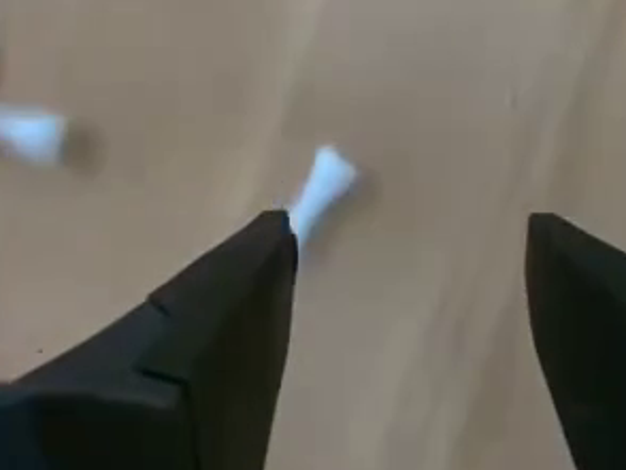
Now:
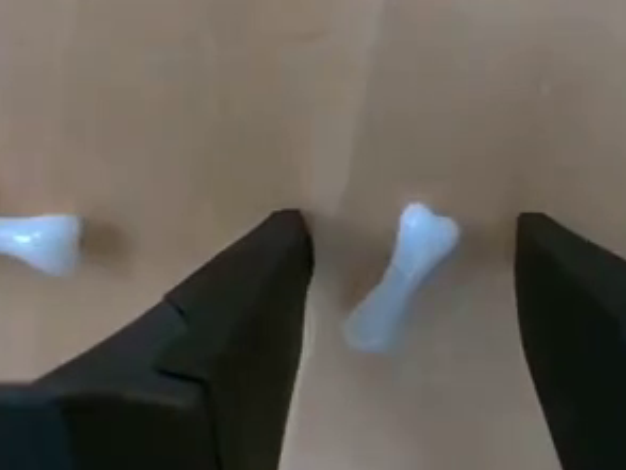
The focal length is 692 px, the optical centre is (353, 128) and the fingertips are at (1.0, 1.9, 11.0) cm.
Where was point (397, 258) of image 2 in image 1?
[310, 188]
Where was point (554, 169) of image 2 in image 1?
[427, 136]
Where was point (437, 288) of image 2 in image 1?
[339, 217]
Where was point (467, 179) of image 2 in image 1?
[364, 133]
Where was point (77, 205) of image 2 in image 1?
[63, 111]
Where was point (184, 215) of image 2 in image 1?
[146, 133]
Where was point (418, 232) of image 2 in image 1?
[327, 171]
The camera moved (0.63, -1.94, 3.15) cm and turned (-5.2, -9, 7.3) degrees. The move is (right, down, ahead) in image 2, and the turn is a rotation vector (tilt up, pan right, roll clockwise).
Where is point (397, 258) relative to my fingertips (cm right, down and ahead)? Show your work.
Same point in image 1: (310, 188)
Lens distortion: small
With the camera's turn undone = (310, 188) rotated by (5.2, 9, -7.3) degrees = (423, 123)
Parallax in y = 123 − 258 = -135 px
Pixels from centre = 123 − 128 = -5 px
Depth = (focal length × move down − pixels from centre × move ahead) / parallax = (692 × (-1.94) − (-5) × 3.15) / (-135) = (-1342.48 − (-15.75)) / (-135) = -1326.73 / (-135) = 9.8 cm
Right of the camera = (x − centre x) × depth / focal length = (397 − 353) × 9.8 / 692 = 0.6 cm
Down from the camera = (y − centre y) × depth / focal length = (258 − 128) × 9.8 / 692 = 1.8 cm
From the fingertips = (right, down, depth) − fingertips = (0.6, 1.8, 9.8) − (1.0, 1.9, 11.0) = (-0.4, -0.1, -1.2) cm
Between the fingers? yes
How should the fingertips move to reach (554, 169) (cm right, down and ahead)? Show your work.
Same point in image 1: (427, 136)
Lens distortion: small
With the camera's turn undone = (427, 136) rotated by (5.2, 9, -7.3) degrees = (536, 56)
Parallax in y = 56 − 169 = -113 px
Pixels from centre = 56 − 128 = -72 px
Depth = (focal length × move down − pixels from centre × move ahead) / parallax = (692 × (-1.94) − (-72) × 3.15) / (-113) = (-1342.48 − (-226.8)) / (-113) = -1115.68 / (-113) = 9.9 cm
Right of the camera = (x − centre x) × depth / focal length = (554 − 353) × 9.9 / 692 = 2.9 cm
Down from the camera = (y − centre y) × depth / focal length = (169 − 128) × 9.9 / 692 = 0.6 cm
From the fingertips = (right, down, depth) − fingertips = (2.9, 0.6, 9.9) − (1.0, 1.9, 11.0) = (1.9, -1.3, -1.1) cm
Between the fingers? maybe
